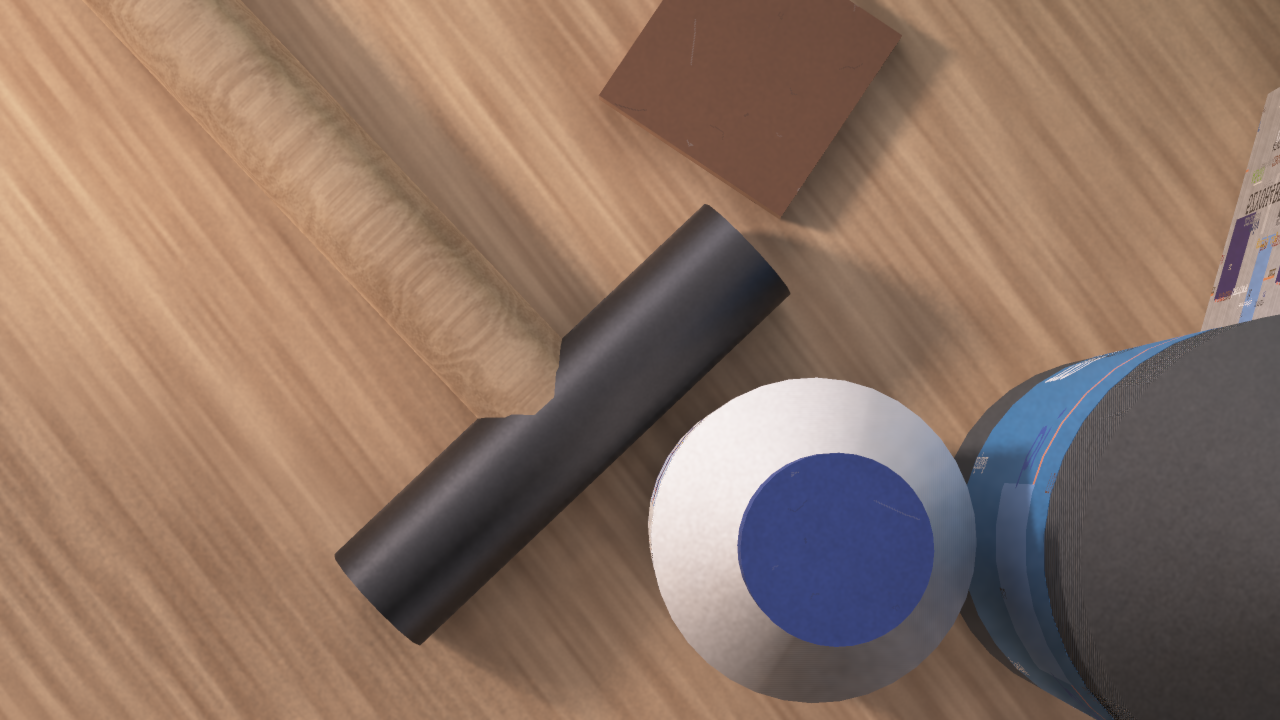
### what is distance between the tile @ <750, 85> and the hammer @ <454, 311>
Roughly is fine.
approx. 0.08 metres

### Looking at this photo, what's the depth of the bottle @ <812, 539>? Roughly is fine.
approx. 0.41 metres

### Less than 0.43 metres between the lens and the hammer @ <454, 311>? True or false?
false

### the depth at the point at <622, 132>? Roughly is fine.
approx. 0.59 metres

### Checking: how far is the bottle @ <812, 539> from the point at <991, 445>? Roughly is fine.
approx. 0.13 metres

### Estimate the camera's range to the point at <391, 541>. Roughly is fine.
approx. 0.56 metres

